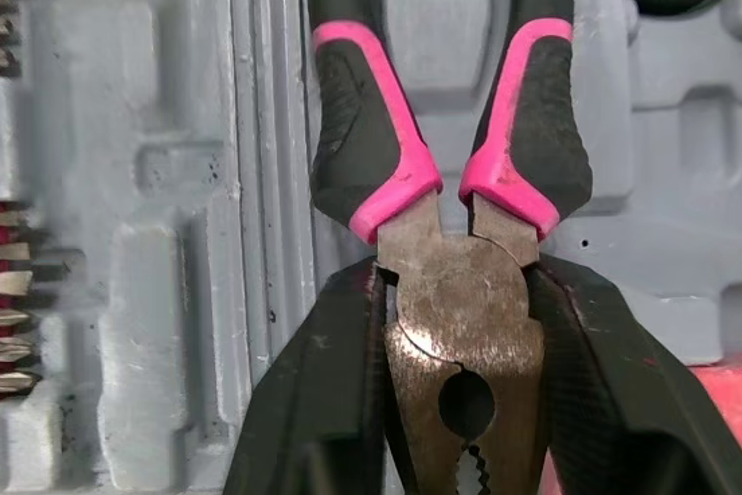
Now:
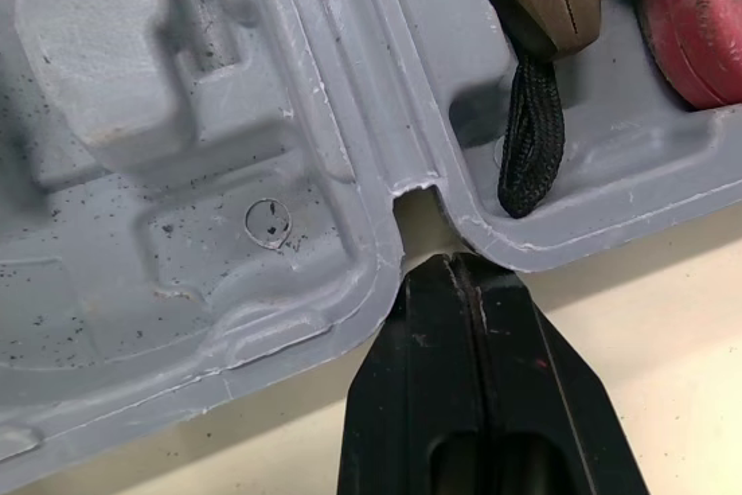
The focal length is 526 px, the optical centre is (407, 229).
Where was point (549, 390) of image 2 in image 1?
on the gripper
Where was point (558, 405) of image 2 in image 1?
on the gripper
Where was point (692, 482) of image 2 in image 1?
out of view
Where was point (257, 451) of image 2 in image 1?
out of view
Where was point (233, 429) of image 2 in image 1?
out of view
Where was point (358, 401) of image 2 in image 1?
on the gripper
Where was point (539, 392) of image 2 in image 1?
on the gripper
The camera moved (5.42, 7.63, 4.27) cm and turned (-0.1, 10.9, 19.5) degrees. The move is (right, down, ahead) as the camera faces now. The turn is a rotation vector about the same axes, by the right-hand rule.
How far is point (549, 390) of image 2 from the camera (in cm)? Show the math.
In image 1: it moves with the camera, so can't triangulate
Depth by eye ≈ 6.2 cm
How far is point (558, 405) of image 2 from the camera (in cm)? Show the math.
In image 1: it moves with the camera, so can't triangulate
Depth by eye ≈ 6.0 cm
